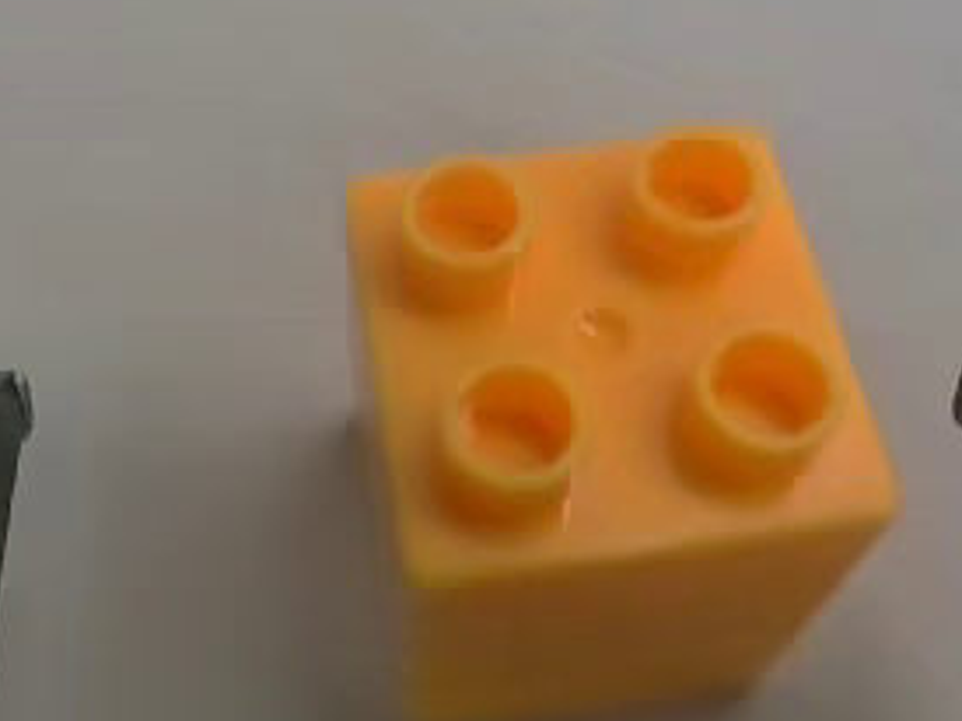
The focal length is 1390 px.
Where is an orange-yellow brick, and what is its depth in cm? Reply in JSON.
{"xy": [606, 414], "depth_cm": 8.8}
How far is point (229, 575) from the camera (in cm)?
10.7
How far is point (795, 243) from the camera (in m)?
0.09
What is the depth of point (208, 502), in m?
0.11
